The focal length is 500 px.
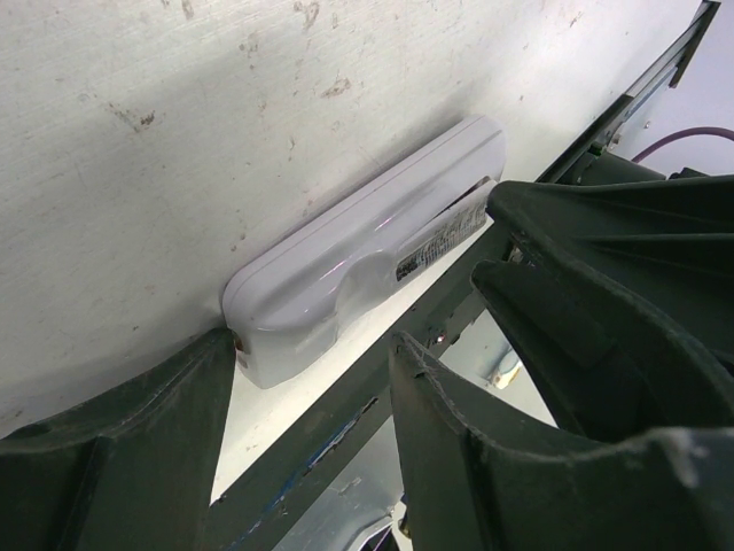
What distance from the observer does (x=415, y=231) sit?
0.167 metres

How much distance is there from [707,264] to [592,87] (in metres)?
0.250

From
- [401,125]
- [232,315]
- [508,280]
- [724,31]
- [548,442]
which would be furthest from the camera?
[724,31]

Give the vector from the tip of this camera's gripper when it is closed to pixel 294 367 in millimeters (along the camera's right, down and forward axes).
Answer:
(-6, 10, 7)

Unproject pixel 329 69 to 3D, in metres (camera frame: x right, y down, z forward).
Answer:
(-0.010, -0.052, 0.125)

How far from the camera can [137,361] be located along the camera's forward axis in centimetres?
12.3

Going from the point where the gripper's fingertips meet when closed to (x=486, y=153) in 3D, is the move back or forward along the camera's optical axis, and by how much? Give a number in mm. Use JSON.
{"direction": "forward", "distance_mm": 39}

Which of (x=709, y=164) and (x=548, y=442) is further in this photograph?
(x=709, y=164)

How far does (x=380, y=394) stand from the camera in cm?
32.2

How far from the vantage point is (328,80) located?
12.7 cm

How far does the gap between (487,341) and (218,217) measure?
1.609ft

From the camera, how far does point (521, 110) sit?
0.256 meters

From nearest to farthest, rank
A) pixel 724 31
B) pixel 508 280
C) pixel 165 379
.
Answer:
pixel 165 379
pixel 508 280
pixel 724 31

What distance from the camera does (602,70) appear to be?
343mm

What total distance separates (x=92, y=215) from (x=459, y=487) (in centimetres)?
8.0

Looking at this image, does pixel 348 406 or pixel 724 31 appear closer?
pixel 348 406

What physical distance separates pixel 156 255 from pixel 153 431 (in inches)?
1.80

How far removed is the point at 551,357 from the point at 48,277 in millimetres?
148

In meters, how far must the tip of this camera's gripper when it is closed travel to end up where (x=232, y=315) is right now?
0.025

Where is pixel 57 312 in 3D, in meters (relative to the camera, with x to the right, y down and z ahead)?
(-0.063, 0.008, 0.096)

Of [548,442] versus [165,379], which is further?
[165,379]

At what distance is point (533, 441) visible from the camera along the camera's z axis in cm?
7.0

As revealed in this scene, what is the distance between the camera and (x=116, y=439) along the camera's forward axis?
0.215 ft

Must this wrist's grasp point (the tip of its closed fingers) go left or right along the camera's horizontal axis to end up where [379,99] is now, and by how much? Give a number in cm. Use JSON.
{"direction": "right", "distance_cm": 2.1}

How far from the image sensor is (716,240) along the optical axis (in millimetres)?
133

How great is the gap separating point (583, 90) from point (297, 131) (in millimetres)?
265

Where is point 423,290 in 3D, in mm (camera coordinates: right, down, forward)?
(32, 9, 286)
